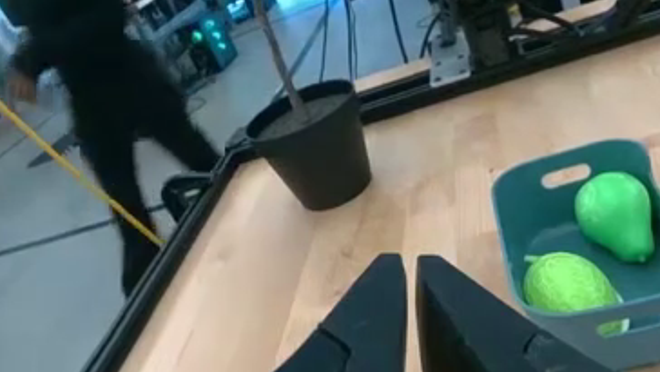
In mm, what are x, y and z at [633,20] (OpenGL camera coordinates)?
(348, 189, -650)

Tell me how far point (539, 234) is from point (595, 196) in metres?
0.063

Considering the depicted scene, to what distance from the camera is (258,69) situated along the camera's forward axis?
4.653 meters

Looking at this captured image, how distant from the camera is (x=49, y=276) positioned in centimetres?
286.6

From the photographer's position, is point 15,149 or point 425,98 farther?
point 15,149

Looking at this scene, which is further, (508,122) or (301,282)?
(508,122)

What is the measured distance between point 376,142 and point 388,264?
1.984 feet

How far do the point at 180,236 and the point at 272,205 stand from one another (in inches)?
4.26

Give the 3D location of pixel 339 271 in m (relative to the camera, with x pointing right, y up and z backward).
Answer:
(0.009, -0.074, -0.508)

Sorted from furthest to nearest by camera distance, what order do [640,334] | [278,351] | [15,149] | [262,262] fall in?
[15,149] → [262,262] → [278,351] → [640,334]

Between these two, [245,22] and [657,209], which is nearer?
[657,209]

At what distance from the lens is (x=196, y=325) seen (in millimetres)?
528

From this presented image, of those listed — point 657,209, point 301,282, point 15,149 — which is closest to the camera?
point 657,209

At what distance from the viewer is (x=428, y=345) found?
0.095 m

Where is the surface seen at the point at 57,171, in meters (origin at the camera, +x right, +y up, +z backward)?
(-2.025, 0.109, -4.461)

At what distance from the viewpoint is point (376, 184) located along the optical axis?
0.614 meters

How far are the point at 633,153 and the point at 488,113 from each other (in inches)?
10.64

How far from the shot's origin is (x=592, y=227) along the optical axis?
0.376 meters

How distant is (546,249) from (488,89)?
0.327 meters

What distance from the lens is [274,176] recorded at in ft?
2.423

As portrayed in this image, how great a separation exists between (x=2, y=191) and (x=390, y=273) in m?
5.188

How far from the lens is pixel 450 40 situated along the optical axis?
0.821 m

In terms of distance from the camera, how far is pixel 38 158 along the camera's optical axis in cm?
501.6
